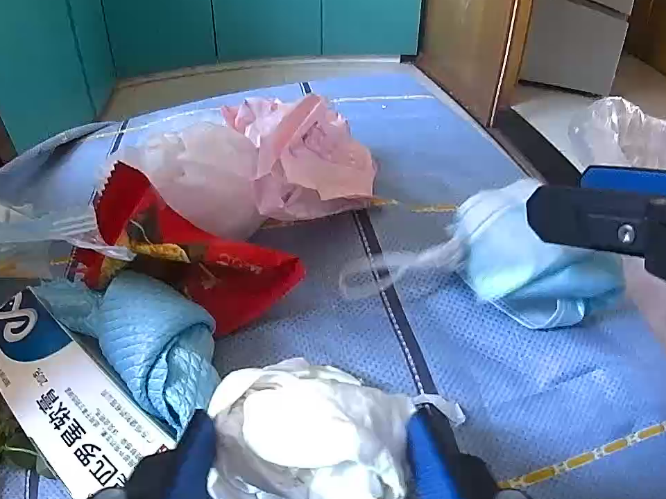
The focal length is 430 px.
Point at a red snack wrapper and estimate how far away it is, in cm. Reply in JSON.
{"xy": [187, 254], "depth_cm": 14.7}
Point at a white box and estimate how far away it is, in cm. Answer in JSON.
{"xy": [76, 400], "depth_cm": 13.9}
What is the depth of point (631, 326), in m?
0.174
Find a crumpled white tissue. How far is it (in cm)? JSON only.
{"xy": [306, 441], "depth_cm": 10.6}
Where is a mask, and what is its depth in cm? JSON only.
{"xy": [527, 276], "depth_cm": 14.7}
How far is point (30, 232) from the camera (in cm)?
12.4
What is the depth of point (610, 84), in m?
1.550
